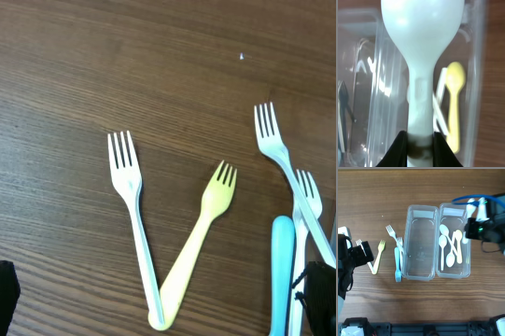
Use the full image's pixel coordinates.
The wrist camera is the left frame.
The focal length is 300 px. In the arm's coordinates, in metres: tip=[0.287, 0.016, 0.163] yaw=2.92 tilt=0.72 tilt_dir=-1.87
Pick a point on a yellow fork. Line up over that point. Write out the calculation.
Yellow fork: at (200, 233)
Where the gripper would land: (147, 258)
Gap right in the picture ≈ 0.047 m
Gap up in the picture ≈ 0.021 m
Picture right, in the arm's axes = (cos(yaw), sin(yaw)) = (cos(2.92), sin(2.92)) = (-0.976, 0.220)
Picture up, in the arm's axes = (-sin(yaw), cos(yaw)) = (-0.220, -0.976)
Move = gap right · picture right + gap up · picture up = 0.047 · (-0.976, 0.220) + 0.021 · (-0.220, -0.976) = (-0.050, -0.010) m
New position = tip + move = (0.287, 0.016) + (-0.050, -0.010) = (0.237, 0.006) m
Distance to move = √((-0.050)² + (-0.010)²) = 0.051 m
Lined up to begin with (within 0.02 m)? 0.051 ≥ 0.02, so no
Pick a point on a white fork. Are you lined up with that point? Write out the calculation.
White fork: at (134, 214)
Where the gripper would land: (147, 258)
Gap right in the picture ≈ -0.011 m
Gap up in the picture ≈ 0.035 m
Picture right, in the arm's axes = (cos(yaw), sin(yaw)) = (cos(2.92), sin(2.92)) = (-0.976, 0.220)
Picture up, in the arm's axes = (-sin(yaw), cos(yaw)) = (-0.220, -0.976)
Move = gap right · picture right + gap up · picture up = -0.011 · (-0.976, 0.220) + 0.035 · (-0.220, -0.976) = (0.003, -0.037) m
New position = tip + move = (0.287, 0.016) + (0.003, -0.037) = (0.290, -0.021) m
Distance to move = √(0.003² + (-0.037)²) = 0.037 m
Lined up (within 0.02 m)? 0.037 ≥ 0.02, so no
